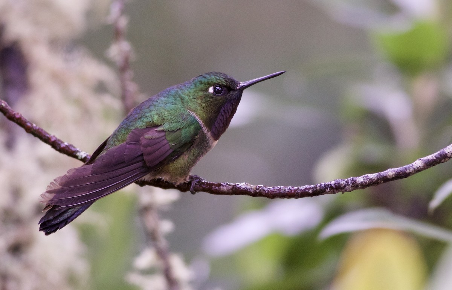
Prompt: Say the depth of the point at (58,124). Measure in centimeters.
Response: 29.7 centimeters or so.

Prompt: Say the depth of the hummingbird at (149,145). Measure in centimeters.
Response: 23.0 centimeters or so.

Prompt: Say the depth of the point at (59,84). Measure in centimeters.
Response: 30.0 centimeters or so.

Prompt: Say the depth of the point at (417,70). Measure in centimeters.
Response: 33.6 centimeters or so.

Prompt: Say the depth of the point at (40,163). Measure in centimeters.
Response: 29.3 centimeters or so.

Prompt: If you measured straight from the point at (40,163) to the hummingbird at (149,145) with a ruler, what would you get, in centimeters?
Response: Straight line: 8.3 centimeters.

